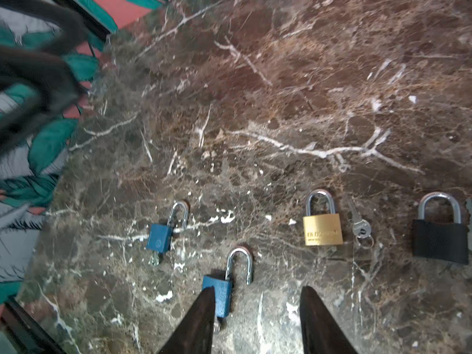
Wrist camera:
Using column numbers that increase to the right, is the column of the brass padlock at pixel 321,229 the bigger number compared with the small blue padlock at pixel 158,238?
yes

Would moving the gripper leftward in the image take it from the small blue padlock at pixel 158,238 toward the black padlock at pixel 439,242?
no

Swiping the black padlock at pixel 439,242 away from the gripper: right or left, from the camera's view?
right

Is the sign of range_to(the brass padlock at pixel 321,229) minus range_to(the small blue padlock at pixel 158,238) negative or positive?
negative

